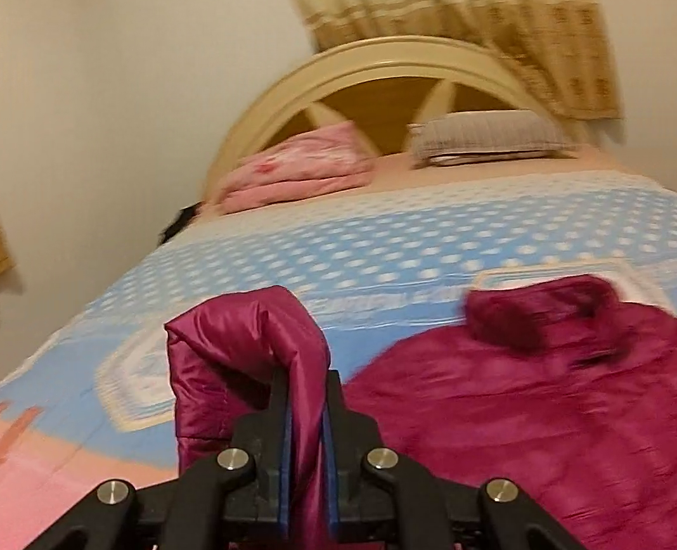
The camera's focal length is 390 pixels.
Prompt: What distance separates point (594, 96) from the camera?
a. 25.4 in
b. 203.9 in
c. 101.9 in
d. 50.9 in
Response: d. 50.9 in

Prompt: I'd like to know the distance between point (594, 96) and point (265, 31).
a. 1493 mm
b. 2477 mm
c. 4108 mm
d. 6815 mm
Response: a. 1493 mm

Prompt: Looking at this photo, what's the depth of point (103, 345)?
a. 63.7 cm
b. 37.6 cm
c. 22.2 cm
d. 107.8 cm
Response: a. 63.7 cm

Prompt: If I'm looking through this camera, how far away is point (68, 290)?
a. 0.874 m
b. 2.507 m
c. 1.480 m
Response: c. 1.480 m

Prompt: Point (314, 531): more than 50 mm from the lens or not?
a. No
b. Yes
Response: b. Yes

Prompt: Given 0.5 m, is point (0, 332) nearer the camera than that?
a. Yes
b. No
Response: b. No

